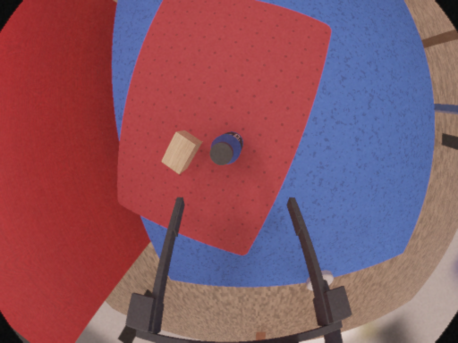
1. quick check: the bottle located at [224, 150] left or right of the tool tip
Left
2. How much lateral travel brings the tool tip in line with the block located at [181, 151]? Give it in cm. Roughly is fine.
9 centimetres left
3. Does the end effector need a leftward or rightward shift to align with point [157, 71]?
Left
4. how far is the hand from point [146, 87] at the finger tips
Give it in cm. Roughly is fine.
33 centimetres
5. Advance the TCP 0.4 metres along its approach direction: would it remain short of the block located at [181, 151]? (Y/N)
N
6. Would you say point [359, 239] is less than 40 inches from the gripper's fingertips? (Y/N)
Y
